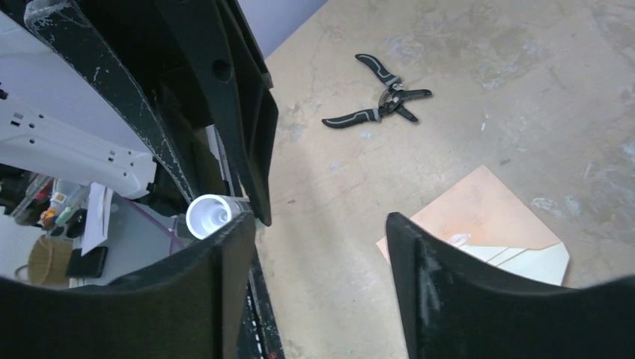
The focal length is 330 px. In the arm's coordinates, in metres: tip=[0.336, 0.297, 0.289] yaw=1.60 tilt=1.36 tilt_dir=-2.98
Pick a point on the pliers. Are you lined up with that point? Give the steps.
Pliers: at (395, 95)
Going straight down, the gripper lands at: (456, 309)
Error right in the picture ≈ -0.021 m
Error up in the picture ≈ 0.291 m
Picture right, in the arm's axes = (cos(yaw), sin(yaw)) = (cos(1.60), sin(1.60)) = (-0.029, 1.000)
Picture up, in the arm's axes = (-sin(yaw), cos(yaw)) = (-1.000, -0.029)
Move = error right × picture right + error up × picture up = -0.021 × (-0.029, 1.000) + 0.291 × (-1.000, -0.029) = (-0.290, -0.029) m
Goal = tip + move = (0.336, 0.297) + (-0.290, -0.029) = (0.046, 0.268) m
Length of the move = √((-0.290)² + (-0.029)²) = 0.291 m
Lined up (within 0.02 m)? 0.291 ≥ 0.02, so no
